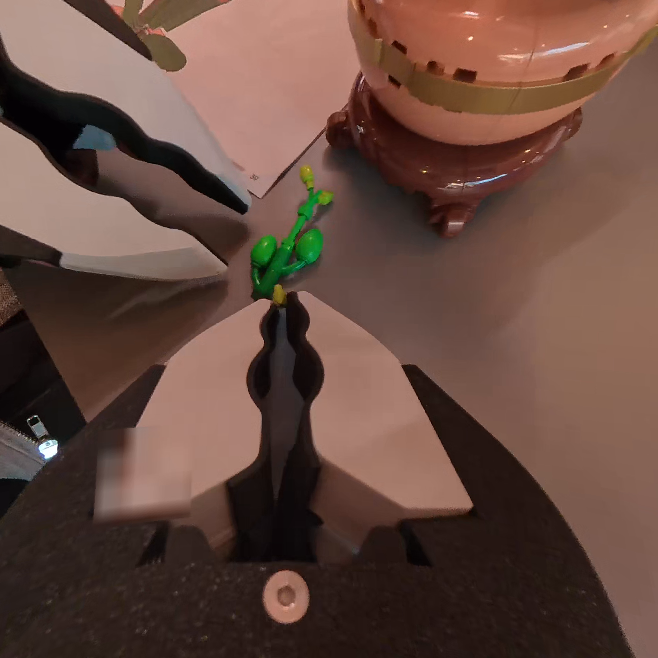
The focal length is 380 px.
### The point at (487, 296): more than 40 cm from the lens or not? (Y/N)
N

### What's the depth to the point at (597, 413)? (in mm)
137 mm

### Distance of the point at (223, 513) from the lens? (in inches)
2.6 in

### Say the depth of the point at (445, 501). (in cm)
6.7 cm

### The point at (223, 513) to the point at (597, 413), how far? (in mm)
129 mm

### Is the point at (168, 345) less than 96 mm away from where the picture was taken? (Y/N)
N

